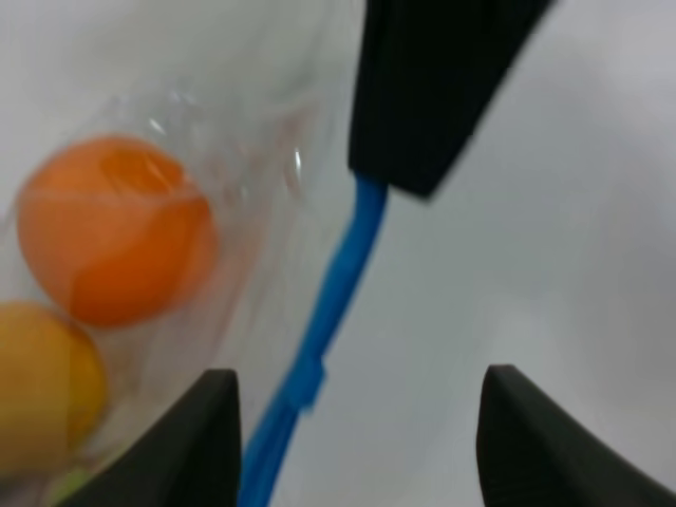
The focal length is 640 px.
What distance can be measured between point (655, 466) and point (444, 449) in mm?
69

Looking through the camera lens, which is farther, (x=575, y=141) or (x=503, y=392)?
(x=575, y=141)

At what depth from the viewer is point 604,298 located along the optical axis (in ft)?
0.763

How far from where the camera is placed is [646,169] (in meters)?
0.248

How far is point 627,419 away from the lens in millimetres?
215

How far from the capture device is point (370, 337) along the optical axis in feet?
0.850

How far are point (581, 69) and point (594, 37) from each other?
0.054 ft

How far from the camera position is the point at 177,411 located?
10.2 cm

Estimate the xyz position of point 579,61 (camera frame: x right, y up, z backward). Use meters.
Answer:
(0.100, 0.083, -0.274)

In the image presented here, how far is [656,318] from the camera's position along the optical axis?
225mm

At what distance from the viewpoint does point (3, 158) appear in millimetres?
348

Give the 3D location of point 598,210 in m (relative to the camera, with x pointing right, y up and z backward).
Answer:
(0.097, 0.018, -0.246)

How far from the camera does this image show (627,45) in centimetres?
27.0

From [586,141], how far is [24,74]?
0.999 ft

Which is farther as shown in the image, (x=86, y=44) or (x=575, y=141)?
(x=86, y=44)

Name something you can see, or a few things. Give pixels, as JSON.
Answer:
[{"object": "clear bag", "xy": [255, 179]}, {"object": "blue strip", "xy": [332, 289]}, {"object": "yellow fruit", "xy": [43, 381]}]

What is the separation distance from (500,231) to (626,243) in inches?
1.82

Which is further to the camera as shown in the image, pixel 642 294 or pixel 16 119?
pixel 16 119
